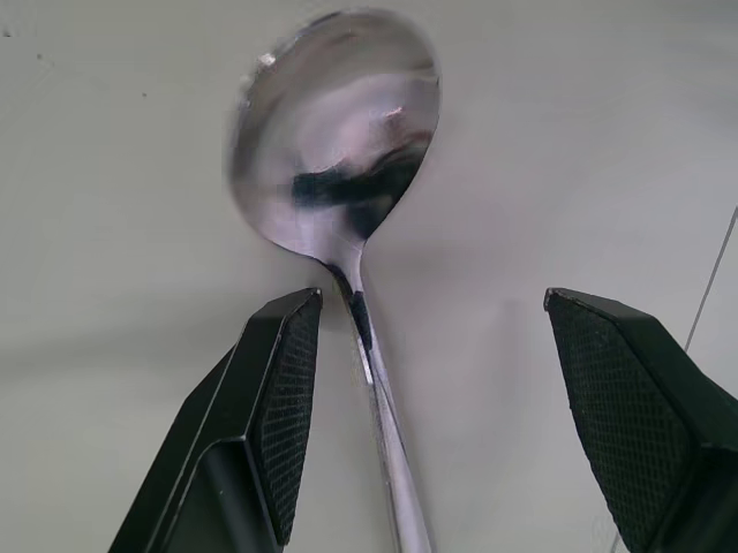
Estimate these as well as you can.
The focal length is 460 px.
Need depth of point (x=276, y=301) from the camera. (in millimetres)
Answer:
Approximately 88 millimetres.
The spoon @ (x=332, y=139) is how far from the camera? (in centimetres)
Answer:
9.0 centimetres, roughly.
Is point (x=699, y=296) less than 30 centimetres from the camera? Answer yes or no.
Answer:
yes
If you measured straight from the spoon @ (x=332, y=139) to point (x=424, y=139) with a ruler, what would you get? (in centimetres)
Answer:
2.2 centimetres or so.
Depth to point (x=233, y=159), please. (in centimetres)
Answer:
9.1 centimetres or so.
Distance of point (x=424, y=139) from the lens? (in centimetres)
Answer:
It's 10.0 centimetres away.
